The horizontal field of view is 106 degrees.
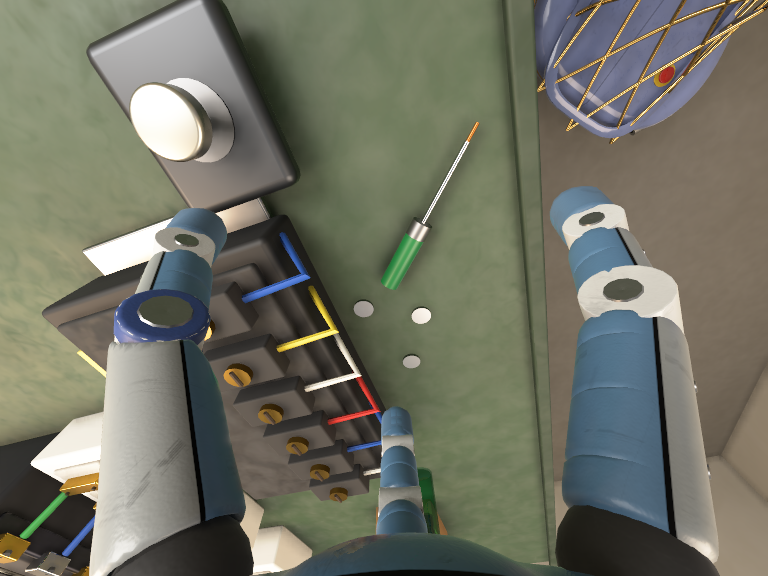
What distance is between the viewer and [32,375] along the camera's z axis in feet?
1.698

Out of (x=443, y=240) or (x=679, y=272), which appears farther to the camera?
(x=679, y=272)

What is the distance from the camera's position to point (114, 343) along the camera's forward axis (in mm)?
62

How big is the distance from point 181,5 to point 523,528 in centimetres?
127.1

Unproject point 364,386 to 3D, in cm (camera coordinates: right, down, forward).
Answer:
(-2.8, 14.2, 41.9)

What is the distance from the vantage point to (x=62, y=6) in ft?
0.881

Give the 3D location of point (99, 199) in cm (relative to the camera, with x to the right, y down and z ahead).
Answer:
(-35.1, -10.9, 35.9)

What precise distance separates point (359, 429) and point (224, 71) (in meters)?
0.469

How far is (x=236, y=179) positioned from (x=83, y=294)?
0.234m

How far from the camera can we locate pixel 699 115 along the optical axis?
3.257 ft

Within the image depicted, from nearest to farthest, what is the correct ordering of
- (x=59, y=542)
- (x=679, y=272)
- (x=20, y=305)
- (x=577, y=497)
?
(x=577, y=497), (x=20, y=305), (x=59, y=542), (x=679, y=272)

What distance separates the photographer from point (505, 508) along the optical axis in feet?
2.616

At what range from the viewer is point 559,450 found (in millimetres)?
2042

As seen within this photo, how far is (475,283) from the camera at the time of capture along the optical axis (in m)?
0.425

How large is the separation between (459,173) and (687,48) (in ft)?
2.776

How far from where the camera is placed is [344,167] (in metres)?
0.342

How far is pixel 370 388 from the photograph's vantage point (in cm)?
50.2

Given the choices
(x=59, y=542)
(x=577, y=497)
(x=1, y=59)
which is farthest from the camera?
(x=59, y=542)

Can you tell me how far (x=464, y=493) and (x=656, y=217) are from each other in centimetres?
128.3

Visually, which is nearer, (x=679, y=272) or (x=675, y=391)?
(x=675, y=391)

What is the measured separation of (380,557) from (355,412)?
441 mm

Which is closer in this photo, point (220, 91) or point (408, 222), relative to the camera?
point (220, 91)

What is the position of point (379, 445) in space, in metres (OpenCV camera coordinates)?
(-0.007, 0.261, 0.482)
